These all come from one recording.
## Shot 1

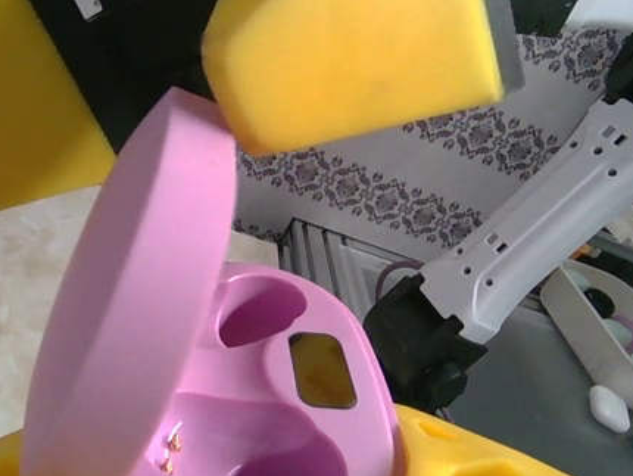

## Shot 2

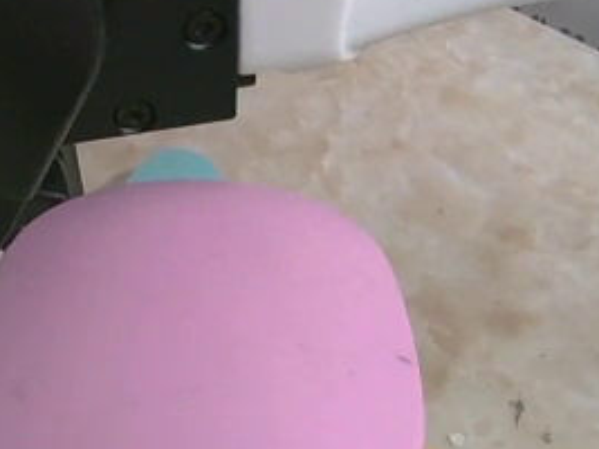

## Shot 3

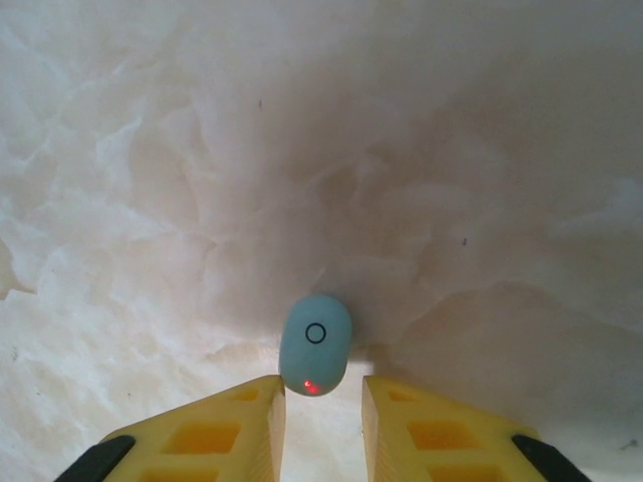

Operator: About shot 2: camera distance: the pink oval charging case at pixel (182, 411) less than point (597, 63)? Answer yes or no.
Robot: yes
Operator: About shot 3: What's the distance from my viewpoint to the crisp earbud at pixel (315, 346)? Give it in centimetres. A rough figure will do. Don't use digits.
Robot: eight centimetres
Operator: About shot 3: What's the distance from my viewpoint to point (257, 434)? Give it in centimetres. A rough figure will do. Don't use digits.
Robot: six centimetres
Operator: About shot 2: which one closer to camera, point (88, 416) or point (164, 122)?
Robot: point (88, 416)
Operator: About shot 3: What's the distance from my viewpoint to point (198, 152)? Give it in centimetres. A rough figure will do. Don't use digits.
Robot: nine centimetres
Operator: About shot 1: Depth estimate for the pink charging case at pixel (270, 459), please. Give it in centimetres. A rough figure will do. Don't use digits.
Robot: eight centimetres
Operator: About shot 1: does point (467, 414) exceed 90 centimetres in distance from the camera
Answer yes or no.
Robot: no
